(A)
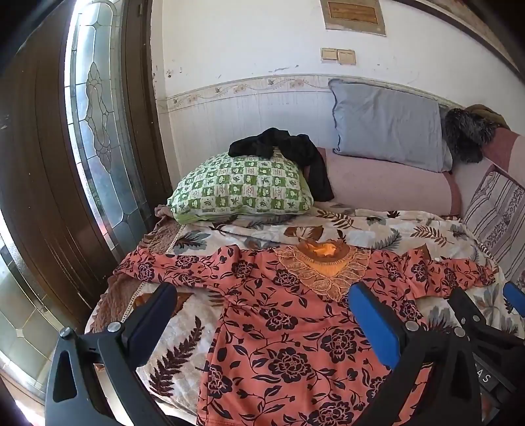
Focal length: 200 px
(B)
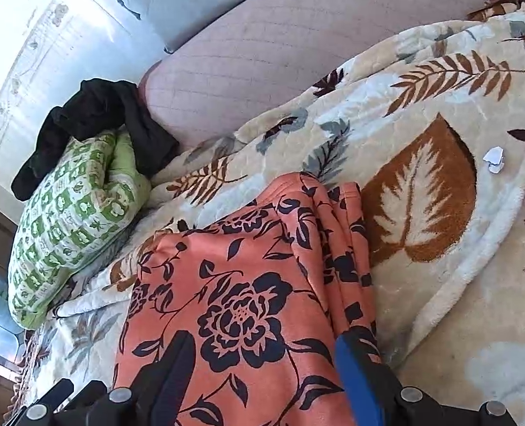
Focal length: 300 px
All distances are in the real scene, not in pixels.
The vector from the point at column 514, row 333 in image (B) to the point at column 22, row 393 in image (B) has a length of 35 in.
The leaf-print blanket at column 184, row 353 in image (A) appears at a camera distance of 13 in.
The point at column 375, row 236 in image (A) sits 24 in from the camera.
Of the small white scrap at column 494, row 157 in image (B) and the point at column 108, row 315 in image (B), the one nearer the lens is the small white scrap at column 494, row 157 in image (B).
